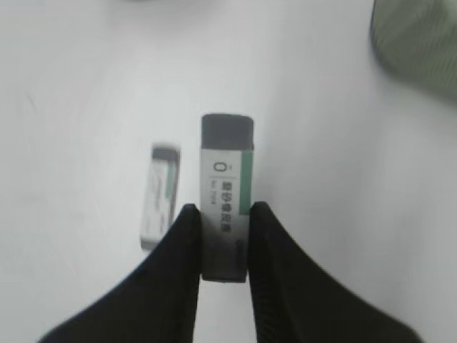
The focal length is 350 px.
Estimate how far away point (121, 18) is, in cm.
21.4
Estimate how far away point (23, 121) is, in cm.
21.4
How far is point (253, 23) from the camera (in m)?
0.215
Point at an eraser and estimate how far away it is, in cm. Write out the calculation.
Position in the image: (227, 179)
Edge pixels: (201, 197), (250, 197)
Span in the image = 250 - 201 = 49 px
Real span: about 1.5 cm
Distance from the camera = focal length * real span / span in the image = 350 * 1.5 / 49 = 10.7 cm
